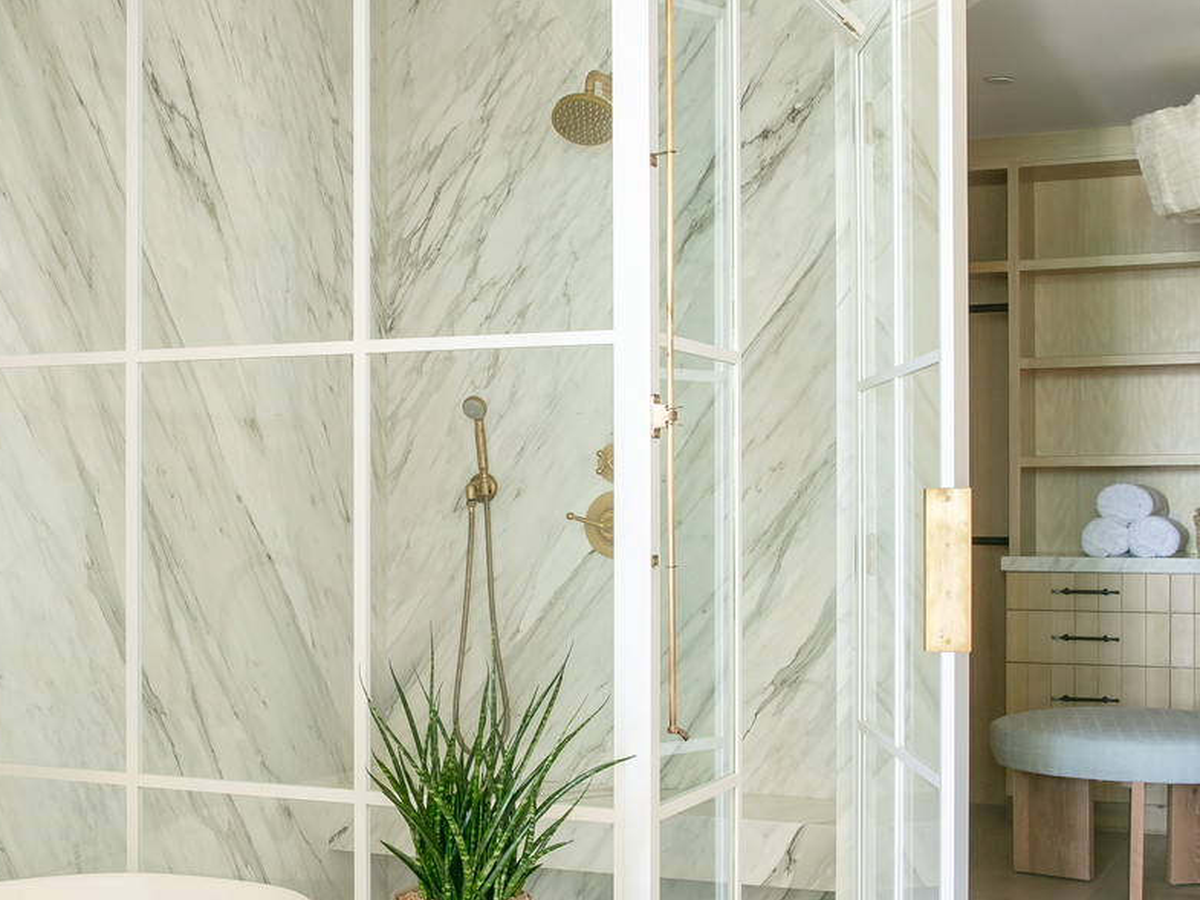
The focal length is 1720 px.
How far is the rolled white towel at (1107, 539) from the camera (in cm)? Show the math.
Edge pixels: (1080, 536), (1128, 536)
Physical span ~ 18.3 cm
Span in the image = 1128 - 1080 = 48 px
Distance = focal length * physical span / span in the image = 1720 * 18.3 / 48 = 655.8 cm
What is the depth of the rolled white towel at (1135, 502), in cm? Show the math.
Edge pixels: (1095, 502), (1166, 502)
Physical span ~ 26.8 cm
Span in the image = 1166 - 1095 = 71 px
Distance = focal length * physical span / span in the image = 1720 * 26.8 / 71 = 649.2 cm
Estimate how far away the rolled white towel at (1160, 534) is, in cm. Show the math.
Edge pixels: (1127, 536), (1186, 536)
Physical span ~ 22.0 cm
Span in the image = 1186 - 1127 = 59 px
Distance = focal length * physical span / span in the image = 1720 * 22.0 / 59 = 641.4 cm
